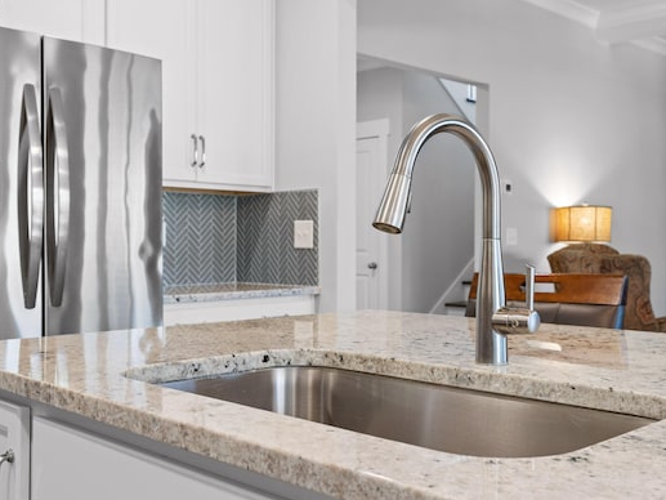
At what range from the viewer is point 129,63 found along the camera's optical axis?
110 inches

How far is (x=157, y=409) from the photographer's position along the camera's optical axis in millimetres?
882

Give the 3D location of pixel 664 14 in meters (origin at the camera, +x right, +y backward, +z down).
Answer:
(2.50, -5.71, -1.77)

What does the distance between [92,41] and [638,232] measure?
5.29m

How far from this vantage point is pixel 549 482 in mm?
601

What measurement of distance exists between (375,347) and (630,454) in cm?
71

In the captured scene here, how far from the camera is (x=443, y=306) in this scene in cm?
617

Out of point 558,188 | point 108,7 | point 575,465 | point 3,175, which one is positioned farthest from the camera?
point 558,188

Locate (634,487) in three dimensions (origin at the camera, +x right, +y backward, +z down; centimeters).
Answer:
(23, -58, 18)

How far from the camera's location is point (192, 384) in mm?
1230

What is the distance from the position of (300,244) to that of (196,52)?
0.95m

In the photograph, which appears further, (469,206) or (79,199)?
(469,206)

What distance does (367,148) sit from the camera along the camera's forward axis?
6.09 m

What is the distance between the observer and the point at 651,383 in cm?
101

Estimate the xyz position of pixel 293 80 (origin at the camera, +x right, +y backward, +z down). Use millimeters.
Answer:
(-184, -3560, -782)

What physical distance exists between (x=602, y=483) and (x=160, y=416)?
18.5 inches

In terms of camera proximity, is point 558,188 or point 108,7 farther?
point 558,188

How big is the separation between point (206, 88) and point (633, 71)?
4.67 metres

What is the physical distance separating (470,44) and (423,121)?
13.3ft

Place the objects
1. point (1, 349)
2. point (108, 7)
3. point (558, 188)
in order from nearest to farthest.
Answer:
point (1, 349)
point (108, 7)
point (558, 188)

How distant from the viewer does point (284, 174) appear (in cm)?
361

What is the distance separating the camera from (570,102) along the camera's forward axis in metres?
5.81

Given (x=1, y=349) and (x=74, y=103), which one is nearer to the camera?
(x=1, y=349)
